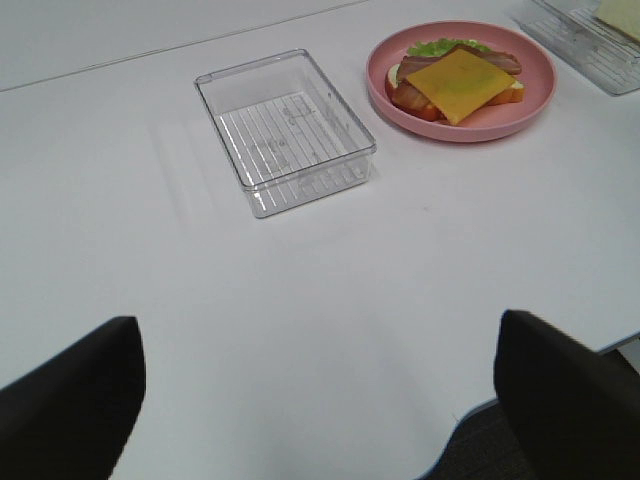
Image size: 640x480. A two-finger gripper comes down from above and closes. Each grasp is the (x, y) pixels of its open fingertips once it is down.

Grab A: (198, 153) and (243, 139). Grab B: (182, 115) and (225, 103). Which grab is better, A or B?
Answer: A

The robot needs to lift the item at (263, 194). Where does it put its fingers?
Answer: [[302, 107], [361, 111]]

